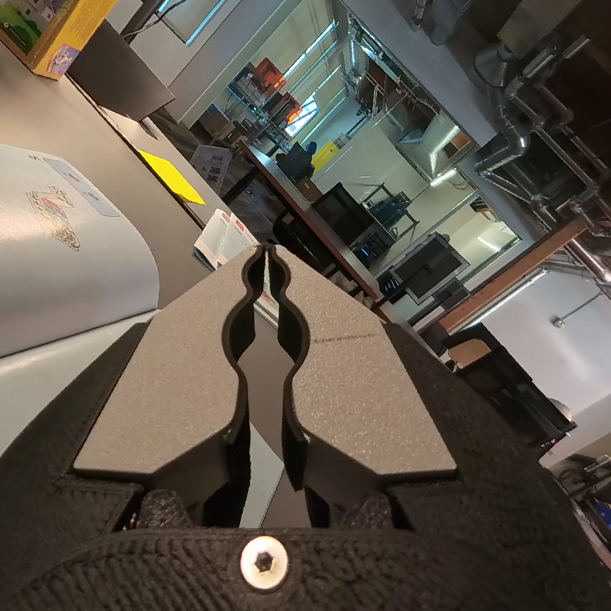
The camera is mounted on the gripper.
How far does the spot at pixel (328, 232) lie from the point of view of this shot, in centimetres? About 252.2cm.
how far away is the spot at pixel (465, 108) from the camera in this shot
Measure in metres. About 4.672m.
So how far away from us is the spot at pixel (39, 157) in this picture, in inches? About 8.7in.
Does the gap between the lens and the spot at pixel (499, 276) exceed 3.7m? Yes.
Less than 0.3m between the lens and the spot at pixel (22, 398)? Yes.
